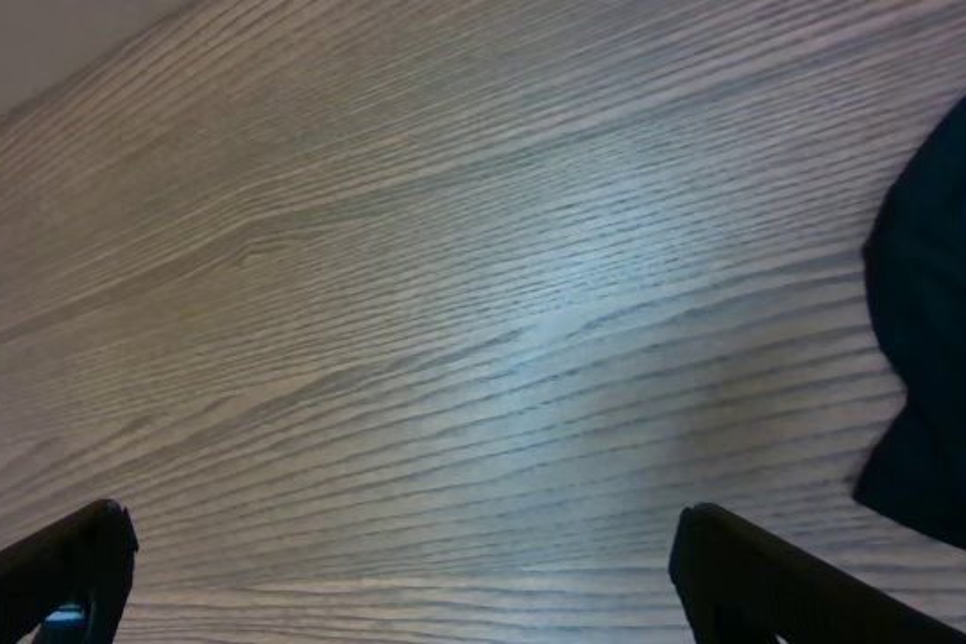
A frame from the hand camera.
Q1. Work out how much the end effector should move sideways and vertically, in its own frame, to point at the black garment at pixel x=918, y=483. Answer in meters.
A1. It's 0.206 meters right and 0.084 meters down.

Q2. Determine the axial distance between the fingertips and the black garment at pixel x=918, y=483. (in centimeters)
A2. Estimated 11.2 centimeters.

